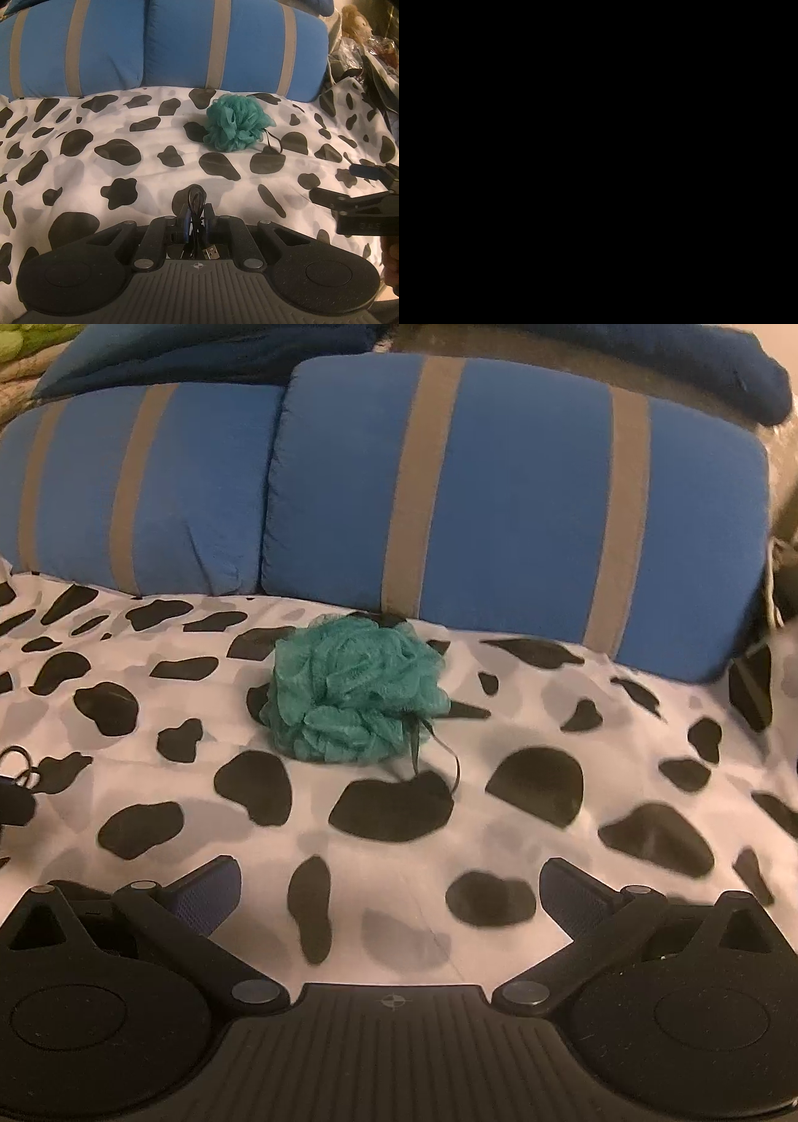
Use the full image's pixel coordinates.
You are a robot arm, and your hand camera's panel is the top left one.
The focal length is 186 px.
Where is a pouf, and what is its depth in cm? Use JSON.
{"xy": [234, 126], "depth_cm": 30.2}
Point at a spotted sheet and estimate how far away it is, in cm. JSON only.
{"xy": [140, 174], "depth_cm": 28.5}
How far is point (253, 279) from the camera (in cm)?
5.1
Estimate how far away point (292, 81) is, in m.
0.478
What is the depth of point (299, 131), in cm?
39.4
